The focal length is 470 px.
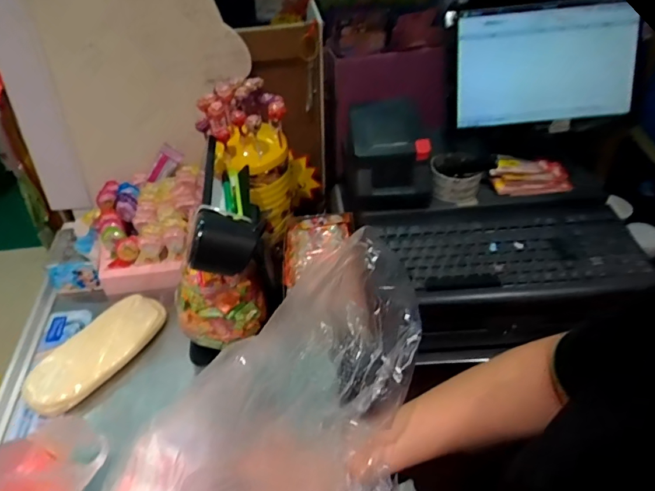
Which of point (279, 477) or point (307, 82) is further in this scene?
point (307, 82)

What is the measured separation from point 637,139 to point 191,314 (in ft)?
2.533

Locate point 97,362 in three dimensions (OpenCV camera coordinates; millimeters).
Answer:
(-370, 188, 721)

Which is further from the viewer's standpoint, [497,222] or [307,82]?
[307,82]

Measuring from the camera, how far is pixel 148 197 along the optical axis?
2.704 feet

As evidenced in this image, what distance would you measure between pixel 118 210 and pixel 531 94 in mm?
704

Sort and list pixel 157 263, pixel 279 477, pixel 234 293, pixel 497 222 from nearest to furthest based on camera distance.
pixel 279 477 < pixel 234 293 < pixel 497 222 < pixel 157 263

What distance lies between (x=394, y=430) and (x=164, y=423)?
1.009 feet

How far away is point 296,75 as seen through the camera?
0.847m

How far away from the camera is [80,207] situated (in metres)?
0.897

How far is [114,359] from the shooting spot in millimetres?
730

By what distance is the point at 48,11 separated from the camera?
0.725 meters

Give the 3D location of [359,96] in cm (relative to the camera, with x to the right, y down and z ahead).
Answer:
(7.0, -33.9, 107.5)

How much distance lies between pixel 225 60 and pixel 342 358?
23.10 inches

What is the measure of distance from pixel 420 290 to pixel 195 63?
1.776 ft

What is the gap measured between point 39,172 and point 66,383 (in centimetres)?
41.8

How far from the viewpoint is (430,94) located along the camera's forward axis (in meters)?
1.045

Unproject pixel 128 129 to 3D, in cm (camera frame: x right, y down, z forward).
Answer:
(-38.1, -22.2, 86.1)

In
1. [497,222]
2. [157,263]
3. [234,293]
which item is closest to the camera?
[234,293]

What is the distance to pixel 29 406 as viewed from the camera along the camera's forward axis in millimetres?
666

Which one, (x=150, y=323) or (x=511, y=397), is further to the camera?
(x=150, y=323)

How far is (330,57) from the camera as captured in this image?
989mm

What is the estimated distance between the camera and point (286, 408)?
0.442 metres
